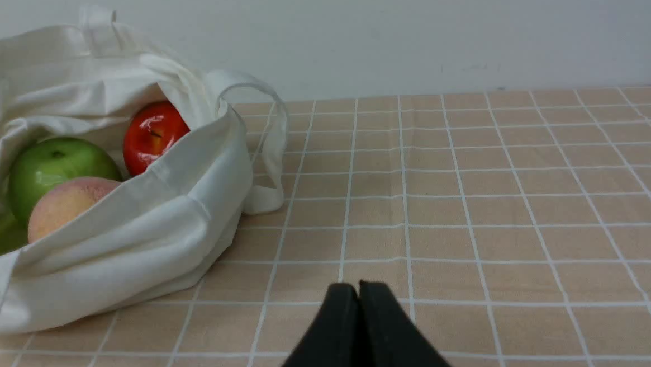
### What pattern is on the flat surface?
A grid of pale lines

### Would you say point <236, 218> sits under 190 mm away from the camera? Return a boolean.
False

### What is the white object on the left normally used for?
It is a bag, normally used for carrying things such as groceries.

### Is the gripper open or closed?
The gripper looks closed, with its fingers together.

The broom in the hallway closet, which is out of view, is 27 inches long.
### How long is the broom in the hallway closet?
27 inches

### Compute the norm of the vector from point <575, 25> to the bag @ <157, 230>. Report lengths in millimetres. Tell me briefly.
I get 481 mm.

